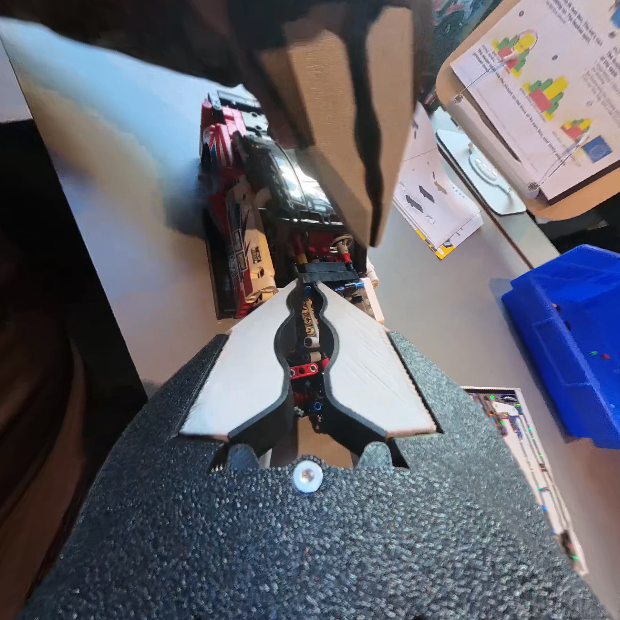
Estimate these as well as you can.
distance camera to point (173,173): 229 mm.
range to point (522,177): 412 mm.
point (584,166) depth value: 391 mm.
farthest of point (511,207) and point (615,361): Point (511,207).
